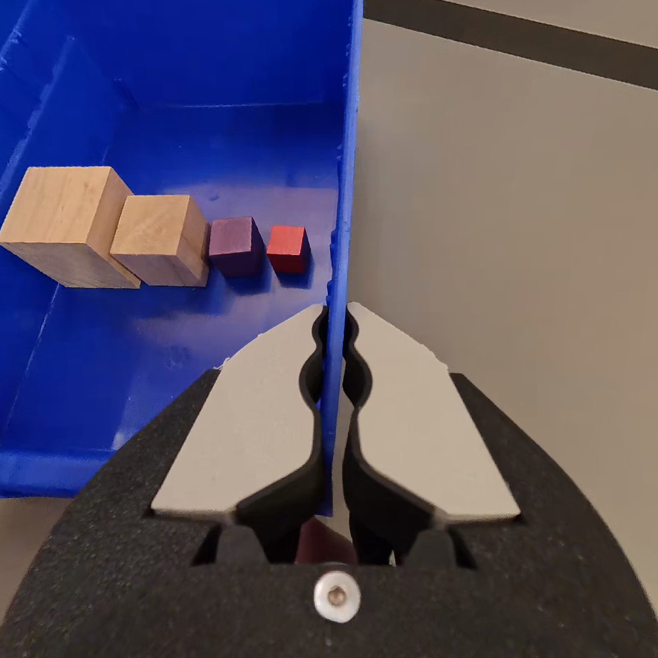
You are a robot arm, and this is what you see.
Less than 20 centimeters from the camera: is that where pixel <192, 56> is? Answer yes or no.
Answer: No.
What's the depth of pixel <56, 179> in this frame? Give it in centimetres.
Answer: Estimated at 20.9 centimeters.
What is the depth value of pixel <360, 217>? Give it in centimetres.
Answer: Approximately 25.8 centimeters.
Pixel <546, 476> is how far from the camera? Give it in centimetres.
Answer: I'd estimate 6.8 centimeters.
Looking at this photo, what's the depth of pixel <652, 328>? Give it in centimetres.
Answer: The camera is 21.6 centimeters from pixel <652, 328>.
